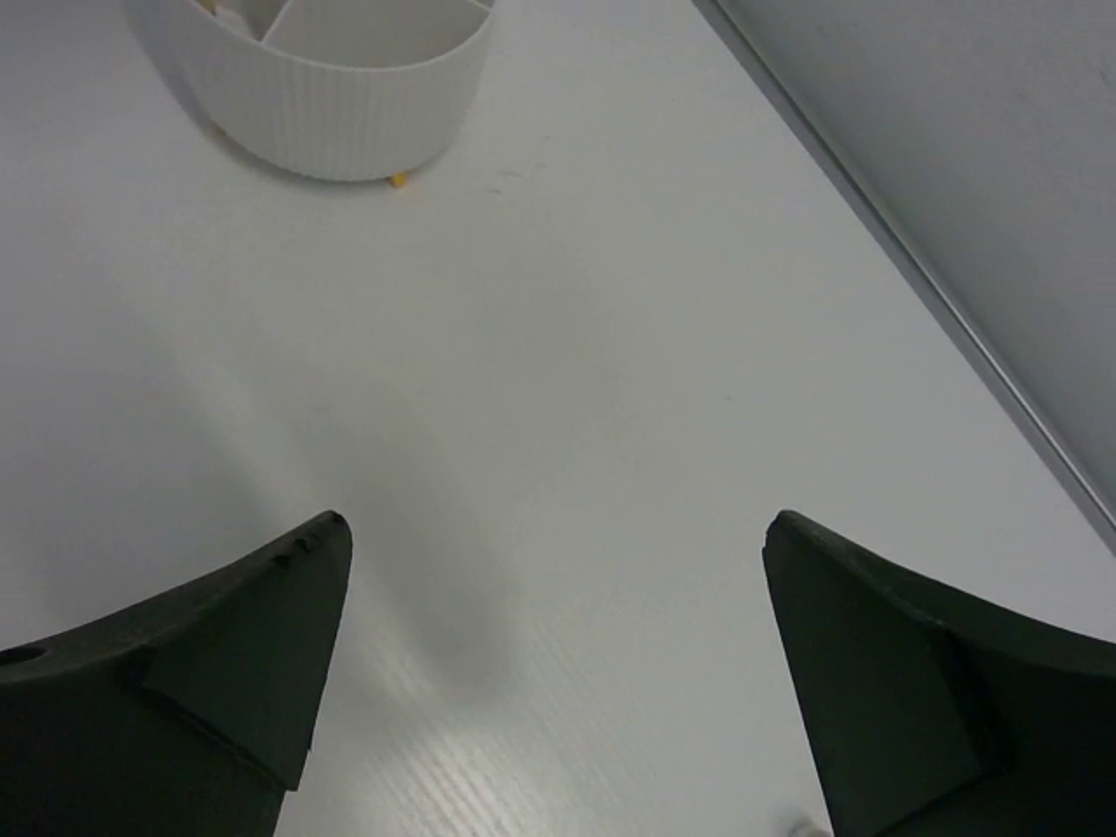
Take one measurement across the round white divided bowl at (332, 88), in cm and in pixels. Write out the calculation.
Actual span ≈ 12.6 cm
Edges: (194, 90), (473, 90)
Apparent span = 473 - 194 = 279 px
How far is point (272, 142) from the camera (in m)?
0.32
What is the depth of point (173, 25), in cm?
28.6
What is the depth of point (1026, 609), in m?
0.41
